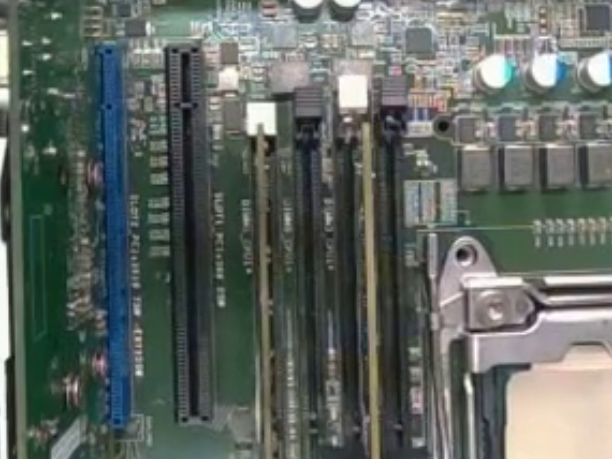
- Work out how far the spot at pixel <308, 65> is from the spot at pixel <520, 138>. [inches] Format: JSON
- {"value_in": 2.2}
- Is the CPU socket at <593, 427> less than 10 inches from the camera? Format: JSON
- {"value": true}
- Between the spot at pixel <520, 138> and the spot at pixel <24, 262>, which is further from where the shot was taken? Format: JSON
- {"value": "spot at pixel <520, 138>"}
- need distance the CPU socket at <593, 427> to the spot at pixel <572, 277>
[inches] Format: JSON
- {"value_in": 1.4}
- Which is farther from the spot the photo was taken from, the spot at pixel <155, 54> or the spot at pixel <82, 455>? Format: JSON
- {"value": "spot at pixel <155, 54>"}
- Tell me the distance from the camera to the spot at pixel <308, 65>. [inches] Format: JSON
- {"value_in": 8.0}
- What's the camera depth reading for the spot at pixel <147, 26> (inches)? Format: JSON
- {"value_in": 8.2}
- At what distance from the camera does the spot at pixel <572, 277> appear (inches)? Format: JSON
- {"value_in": 8.2}
